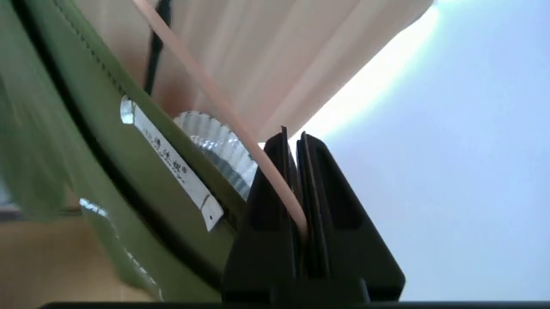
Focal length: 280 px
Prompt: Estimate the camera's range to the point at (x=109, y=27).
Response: 72.5 cm.

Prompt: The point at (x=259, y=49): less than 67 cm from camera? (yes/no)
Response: No.

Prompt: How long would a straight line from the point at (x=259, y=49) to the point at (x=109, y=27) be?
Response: 41.9 cm.

